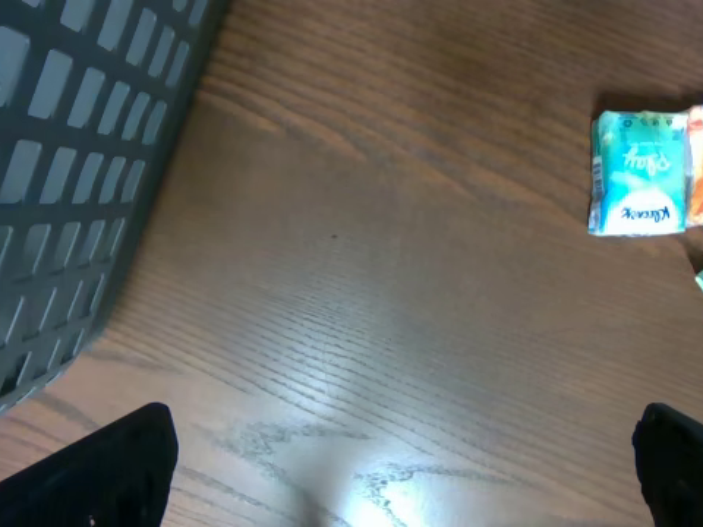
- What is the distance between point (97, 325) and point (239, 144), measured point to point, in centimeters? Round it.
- It comes to 16 centimeters.
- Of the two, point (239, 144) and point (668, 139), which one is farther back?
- Point (239, 144).
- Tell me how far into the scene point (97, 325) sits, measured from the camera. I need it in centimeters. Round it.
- Somewhere near 34 centimeters.
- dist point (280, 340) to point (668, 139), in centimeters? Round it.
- About 28 centimeters, straight-line.
